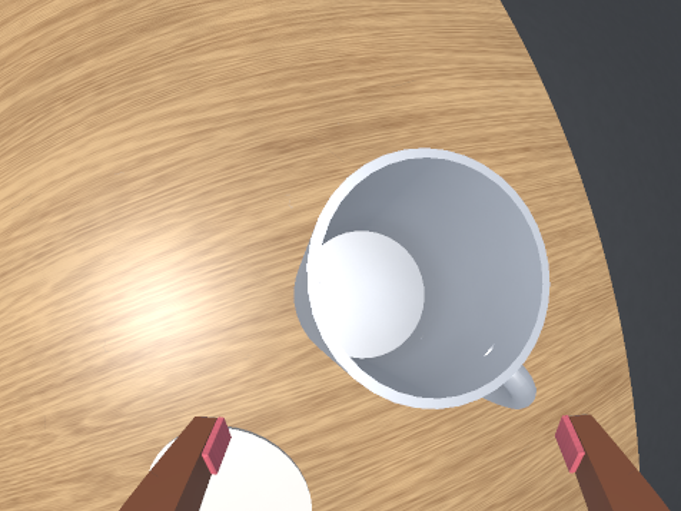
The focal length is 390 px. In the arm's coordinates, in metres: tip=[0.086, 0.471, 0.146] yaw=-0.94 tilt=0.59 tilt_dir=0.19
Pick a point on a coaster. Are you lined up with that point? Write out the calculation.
Coaster: at (251, 508)
Going straight down, the gripper lands at: (335, 373)
Offset right in the picture ≈ -0.050 m
Offset up in the picture ≈ -0.076 m
Picture right, in the arm's axes = (cos(yaw), sin(yaw)) = (cos(-0.94), sin(-0.94)) = (0.590, -0.808)
Picture up, in the arm's axes = (-sin(yaw), cos(yaw)) = (0.808, 0.590)
Move = offset right × picture right + offset up × picture up = -0.050 × (0.590, -0.808) + (-0.076) × (0.808, 0.590) = (-0.091, -0.004) m
New position = tip + move = (0.086, 0.471) + (-0.091, -0.004) = (-0.005, 0.467) m
Length of the move = √((-0.091)² + (-0.004)²) = 0.091 m
Lined up (within 0.02 m)? 0.091 ≥ 0.02, so no
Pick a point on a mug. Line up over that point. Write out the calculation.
Mug: at (427, 282)
Going straight down, the gripper lands at: (335, 373)
Offset right in the picture ≈ 0.049 m
Offset up in the picture ≈ 0.048 m
Picture right, in the arm's axes = (cos(yaw), sin(yaw)) = (cos(-0.94), sin(-0.94)) = (0.590, -0.808)
Picture up, in the arm's axes = (-sin(yaw), cos(yaw)) = (0.808, 0.590)
Move = offset right × picture right + offset up × picture up = 0.049 × (0.590, -0.808) + 0.048 × (0.808, 0.590) = (0.068, -0.011) m
New position = tip + move = (0.086, 0.471) + (0.068, -0.011) = (0.154, 0.460) m
Length of the move = √(0.068² + (-0.011)²) = 0.069 m
Lined up before moving (within 0.02 m)? 0.069 ≥ 0.02, so no
